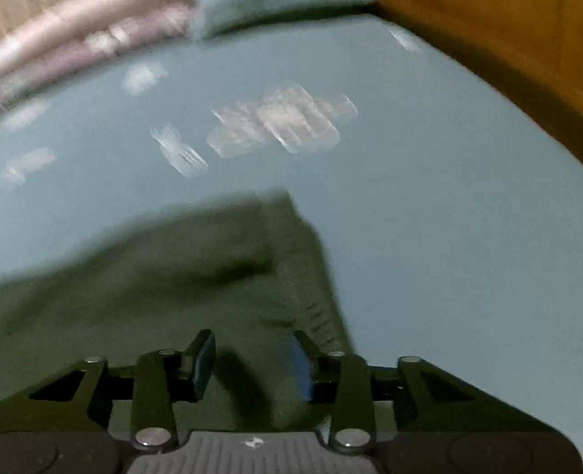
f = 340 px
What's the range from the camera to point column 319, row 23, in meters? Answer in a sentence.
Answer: I'd estimate 0.677 m.
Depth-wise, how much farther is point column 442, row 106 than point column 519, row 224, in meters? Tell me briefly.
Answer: By about 0.135 m.
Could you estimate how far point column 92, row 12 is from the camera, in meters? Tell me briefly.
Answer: Approximately 0.640 m.
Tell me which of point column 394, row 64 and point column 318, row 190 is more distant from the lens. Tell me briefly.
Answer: Point column 394, row 64.
